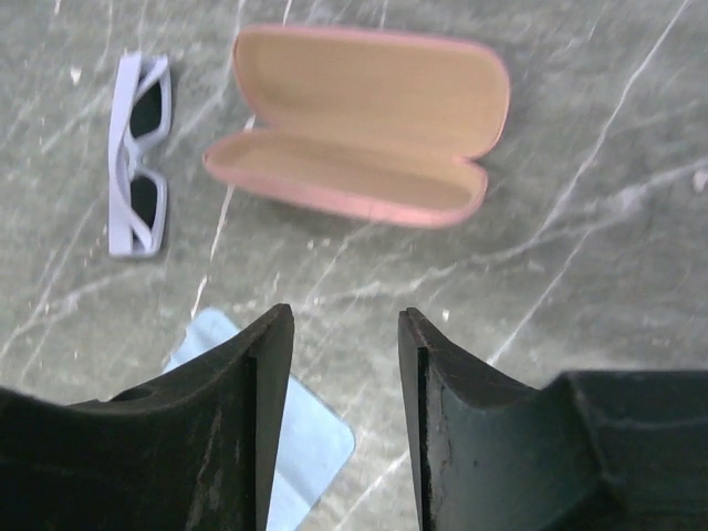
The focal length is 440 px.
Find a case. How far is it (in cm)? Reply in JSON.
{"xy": [379, 118], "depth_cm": 26.1}
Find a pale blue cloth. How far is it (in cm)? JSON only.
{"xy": [315, 445], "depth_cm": 26.1}
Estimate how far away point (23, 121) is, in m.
0.368
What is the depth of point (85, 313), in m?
0.329
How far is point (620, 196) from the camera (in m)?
0.219
